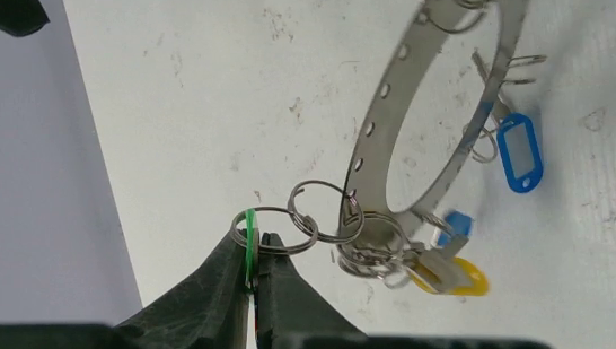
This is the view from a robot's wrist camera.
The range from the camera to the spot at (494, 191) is 310 millimetres.
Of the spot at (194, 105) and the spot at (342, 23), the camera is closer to the spot at (342, 23).
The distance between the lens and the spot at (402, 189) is 351 millimetres.
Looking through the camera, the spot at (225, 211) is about 488 millimetres away.
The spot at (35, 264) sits 591 millimetres from the camera.
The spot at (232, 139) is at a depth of 455 millimetres.
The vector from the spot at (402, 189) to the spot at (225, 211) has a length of 204 millimetres.
